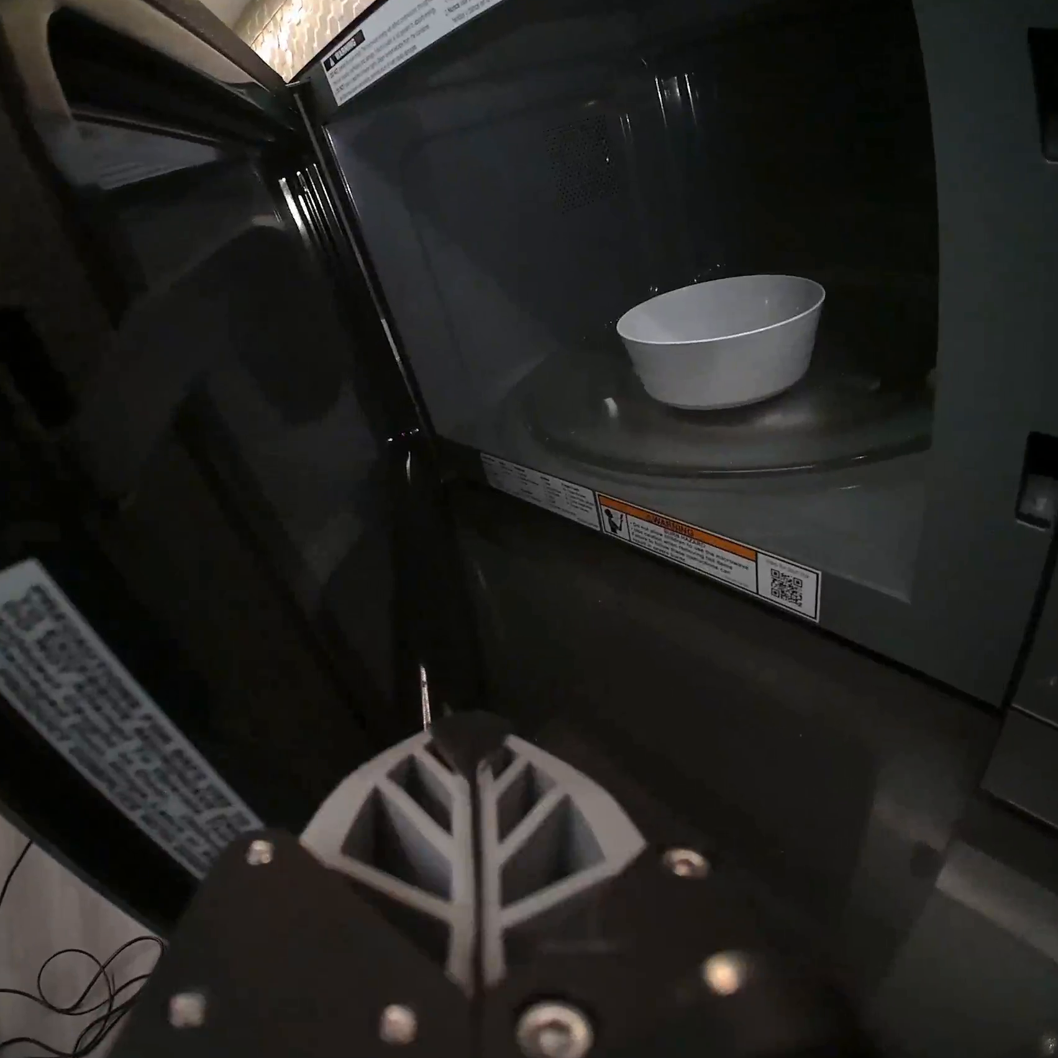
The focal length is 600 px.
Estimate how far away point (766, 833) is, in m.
0.20
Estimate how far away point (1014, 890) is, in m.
0.15
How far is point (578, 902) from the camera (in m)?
0.07
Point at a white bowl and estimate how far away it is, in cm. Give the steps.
Position in the image: (724, 343)
Edge pixels: (630, 358), (817, 329)
Apparent size = √((817 − 630)² + (358 − 329)²) = 189 px
Physical size ≈ 10.0 cm
Distance = focal length × physical size / apparent size = 600 × 10.0 / 189 = 31.7 cm
